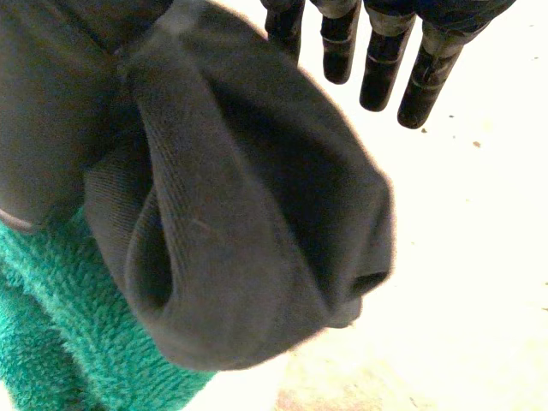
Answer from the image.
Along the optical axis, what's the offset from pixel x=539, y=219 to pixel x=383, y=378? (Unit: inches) The gap is 3.8 inches.
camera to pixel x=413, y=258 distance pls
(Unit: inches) 20.4 inches or so.
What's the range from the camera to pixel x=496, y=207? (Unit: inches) Pixel x=496, y=207 sits about 18.8 inches away.
